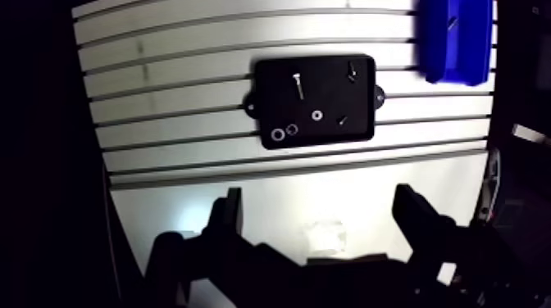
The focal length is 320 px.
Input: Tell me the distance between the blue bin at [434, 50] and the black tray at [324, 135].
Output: About 9.8 inches
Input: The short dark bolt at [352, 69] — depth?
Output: About 19.4 inches
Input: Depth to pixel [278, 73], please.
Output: About 19.5 inches
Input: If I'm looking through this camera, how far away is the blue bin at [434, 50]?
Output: About 17.7 inches
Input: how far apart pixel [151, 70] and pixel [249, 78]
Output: About 6.5 inches
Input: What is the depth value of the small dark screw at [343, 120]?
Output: About 20.7 inches
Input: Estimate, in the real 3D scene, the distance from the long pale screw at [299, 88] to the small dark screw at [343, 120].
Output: About 3.8 inches
